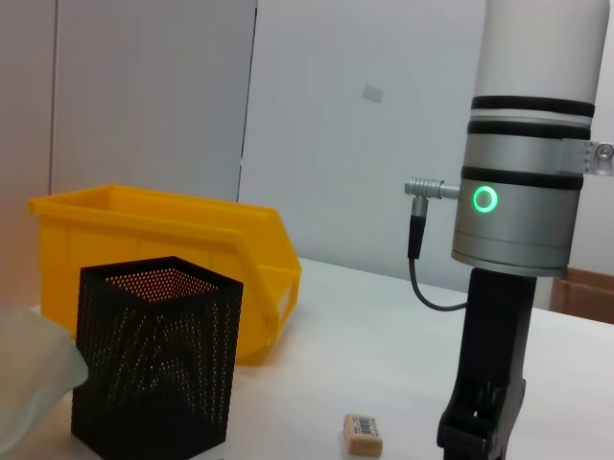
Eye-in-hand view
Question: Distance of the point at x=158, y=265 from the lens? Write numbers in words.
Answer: Forty centimetres.

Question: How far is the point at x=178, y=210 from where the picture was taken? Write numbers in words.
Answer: Fifty-nine centimetres.

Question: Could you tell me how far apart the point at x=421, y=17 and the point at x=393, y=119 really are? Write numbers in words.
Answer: Fourteen centimetres.

